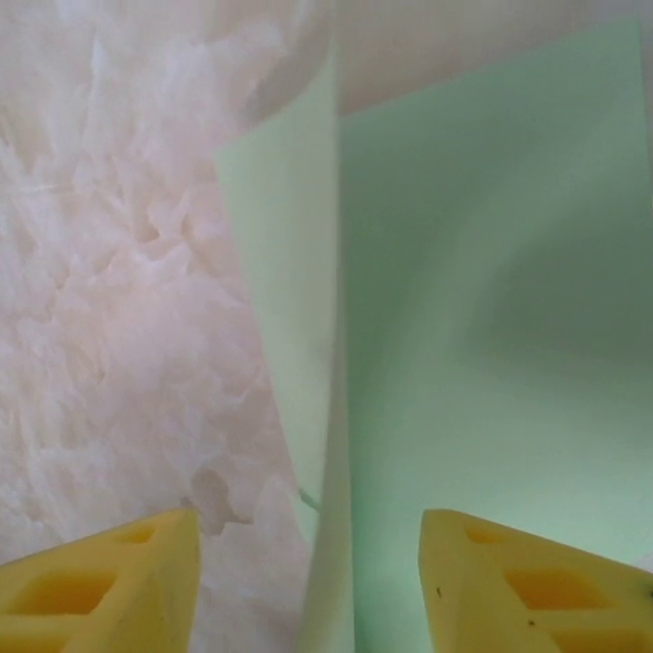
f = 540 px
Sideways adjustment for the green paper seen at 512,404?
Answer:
45 millimeters right to line up with the green paper seen at 512,404.
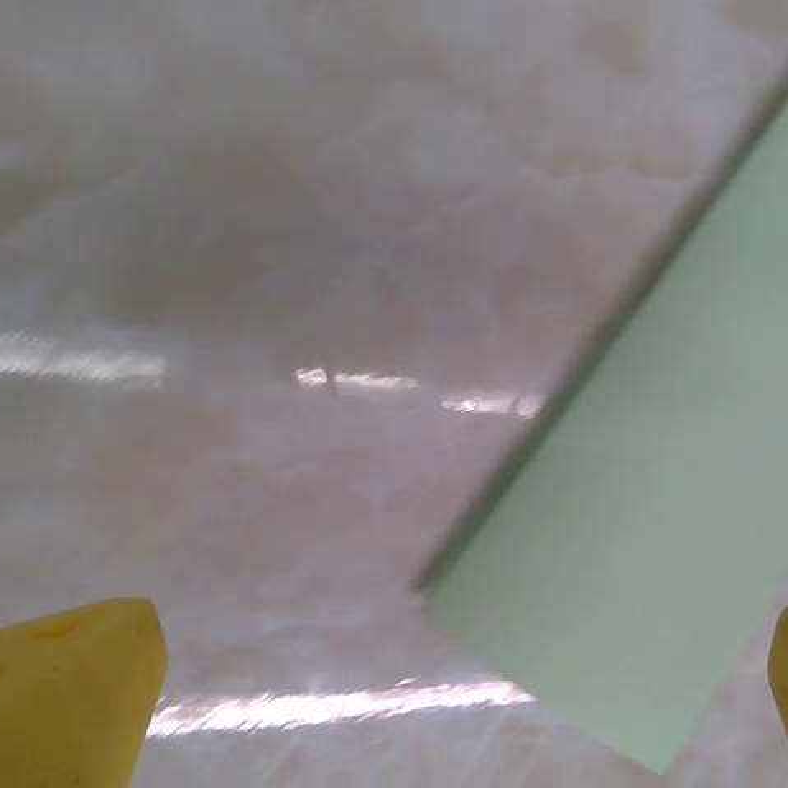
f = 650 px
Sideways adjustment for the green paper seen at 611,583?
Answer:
39 millimeters right to line up with the green paper seen at 611,583.
